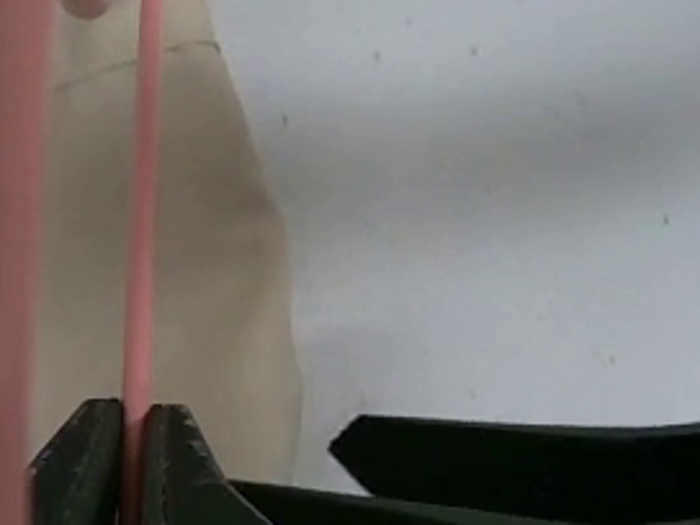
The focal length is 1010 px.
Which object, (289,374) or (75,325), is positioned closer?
(75,325)

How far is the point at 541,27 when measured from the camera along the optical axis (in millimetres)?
388

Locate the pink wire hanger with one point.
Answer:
(147, 70)

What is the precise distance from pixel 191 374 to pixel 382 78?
0.390 ft

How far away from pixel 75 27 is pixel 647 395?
27.9 cm

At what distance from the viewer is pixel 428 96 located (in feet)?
1.149

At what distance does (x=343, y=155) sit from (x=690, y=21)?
0.648 ft

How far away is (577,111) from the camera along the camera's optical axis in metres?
0.401

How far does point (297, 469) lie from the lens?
1.025 feet

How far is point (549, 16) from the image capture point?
1.281 feet

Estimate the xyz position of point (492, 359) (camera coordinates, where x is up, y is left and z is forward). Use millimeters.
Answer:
(-35, -50, 369)

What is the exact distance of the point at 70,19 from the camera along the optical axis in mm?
257

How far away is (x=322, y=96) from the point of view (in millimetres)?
321

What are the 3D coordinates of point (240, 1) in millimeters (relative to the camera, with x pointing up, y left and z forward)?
(78, 33, 302)

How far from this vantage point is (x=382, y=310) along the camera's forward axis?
0.336m

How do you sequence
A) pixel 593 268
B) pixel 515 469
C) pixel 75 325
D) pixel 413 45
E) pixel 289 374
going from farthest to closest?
pixel 593 268 → pixel 413 45 → pixel 289 374 → pixel 75 325 → pixel 515 469

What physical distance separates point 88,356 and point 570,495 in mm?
123

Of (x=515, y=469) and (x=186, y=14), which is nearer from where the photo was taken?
(x=515, y=469)
